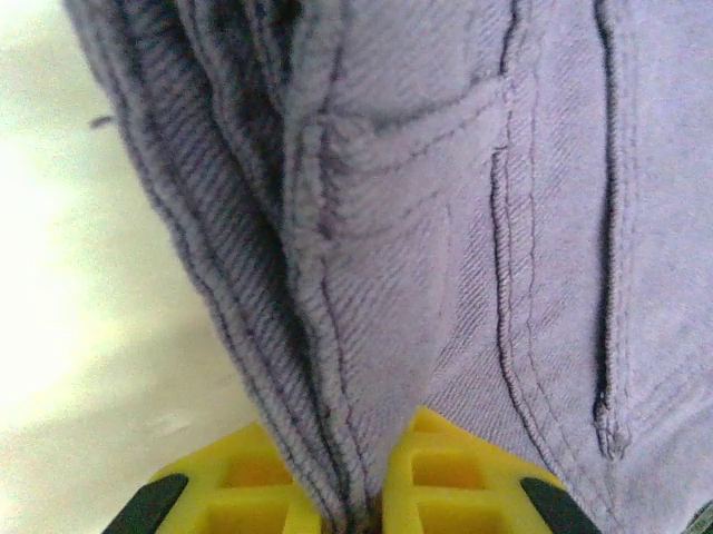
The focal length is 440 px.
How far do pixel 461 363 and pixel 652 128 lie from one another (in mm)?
88

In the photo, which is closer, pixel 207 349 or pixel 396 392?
pixel 396 392

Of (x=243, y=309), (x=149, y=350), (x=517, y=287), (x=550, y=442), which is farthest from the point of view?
(x=550, y=442)

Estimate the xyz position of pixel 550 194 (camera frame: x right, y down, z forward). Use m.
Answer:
(0.051, -0.020, 0.111)

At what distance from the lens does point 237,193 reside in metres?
0.066

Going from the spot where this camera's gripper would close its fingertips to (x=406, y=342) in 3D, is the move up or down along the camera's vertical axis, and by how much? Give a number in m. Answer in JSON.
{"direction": "up", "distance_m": 0.022}

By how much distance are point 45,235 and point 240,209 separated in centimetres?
4.0

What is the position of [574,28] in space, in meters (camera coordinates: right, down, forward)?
(0.053, -0.057, 0.102)

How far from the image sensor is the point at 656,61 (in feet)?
0.386

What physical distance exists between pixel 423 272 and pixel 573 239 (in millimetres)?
69

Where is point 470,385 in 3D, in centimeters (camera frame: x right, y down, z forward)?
(3.2, 3.0, 11.4)

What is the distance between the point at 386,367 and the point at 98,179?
0.063m

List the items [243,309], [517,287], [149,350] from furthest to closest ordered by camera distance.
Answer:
[517,287], [149,350], [243,309]

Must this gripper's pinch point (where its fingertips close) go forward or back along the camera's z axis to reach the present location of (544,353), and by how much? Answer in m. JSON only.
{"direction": "forward", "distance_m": 0.032}

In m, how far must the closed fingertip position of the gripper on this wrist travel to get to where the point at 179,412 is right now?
0.038

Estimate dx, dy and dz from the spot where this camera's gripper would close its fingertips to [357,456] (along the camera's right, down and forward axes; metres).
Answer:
(0.000, -0.006, -0.027)

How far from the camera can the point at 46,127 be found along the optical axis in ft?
0.249

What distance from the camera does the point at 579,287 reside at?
128 millimetres

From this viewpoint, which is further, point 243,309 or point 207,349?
point 207,349

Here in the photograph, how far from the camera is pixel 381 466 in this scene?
6.5cm

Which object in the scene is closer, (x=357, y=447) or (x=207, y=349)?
(x=357, y=447)

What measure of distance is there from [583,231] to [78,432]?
0.434 feet

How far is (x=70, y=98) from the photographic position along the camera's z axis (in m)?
0.077

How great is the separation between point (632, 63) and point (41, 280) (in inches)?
5.73

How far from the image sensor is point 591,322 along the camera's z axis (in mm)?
135

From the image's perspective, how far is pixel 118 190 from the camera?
83 millimetres

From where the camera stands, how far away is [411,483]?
0.063 metres
